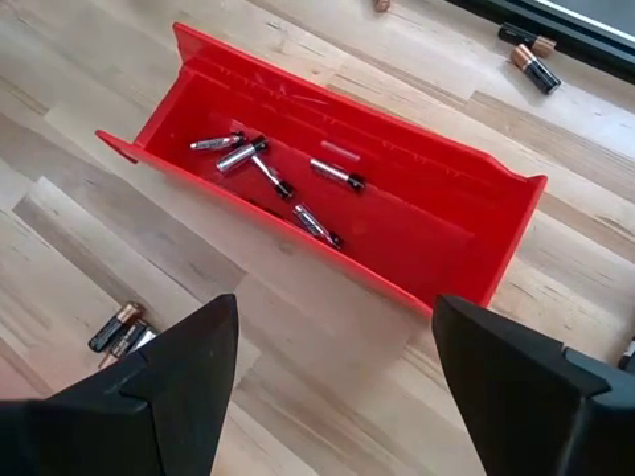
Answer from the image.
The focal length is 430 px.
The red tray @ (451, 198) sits twenty-three centimetres from the gripper's fingertips.
